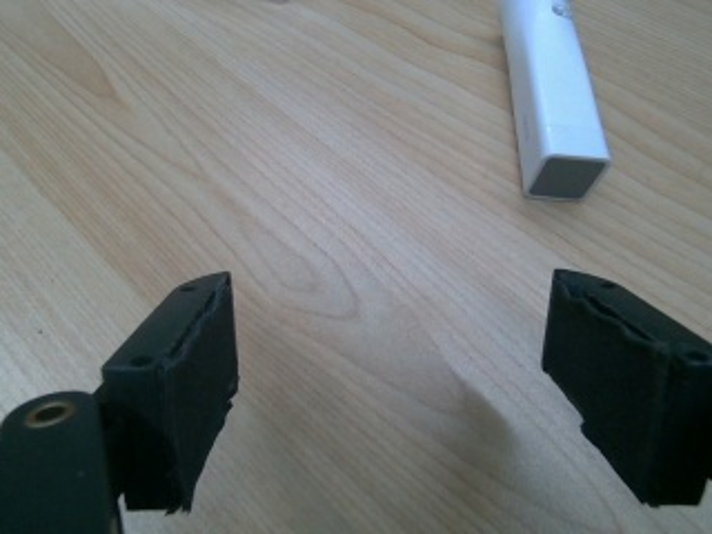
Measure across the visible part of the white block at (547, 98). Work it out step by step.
Physical size ≈ 2.4 cm
Endpoints: (513, 103), (592, 93)
Size in pixels = √((592 - 513)² + (103 - 93)²) = 80 px
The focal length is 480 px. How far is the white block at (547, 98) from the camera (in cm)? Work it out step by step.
Distance from the camera = focal length × physical size / size in pixels = 480 × 2.4 / 80 = 14.4 cm
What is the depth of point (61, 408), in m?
0.063
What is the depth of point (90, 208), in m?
0.142
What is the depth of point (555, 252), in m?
0.141
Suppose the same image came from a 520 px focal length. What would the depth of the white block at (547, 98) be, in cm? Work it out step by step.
Distance from the camera = focal length × physical size / size in pixels = 520 × 2.4 / 80 = 15.6 cm
